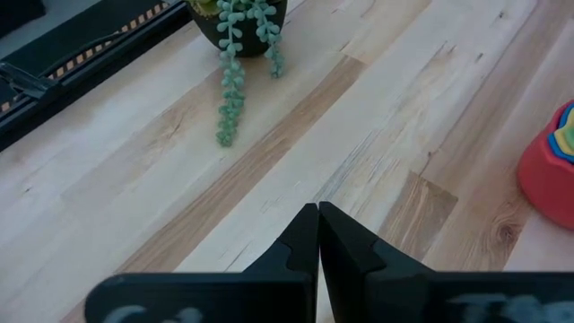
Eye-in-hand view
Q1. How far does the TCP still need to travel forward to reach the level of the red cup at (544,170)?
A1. The red cup at (544,170) is 7.7 centimetres ahead.

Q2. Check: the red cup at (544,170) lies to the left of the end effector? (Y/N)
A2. N

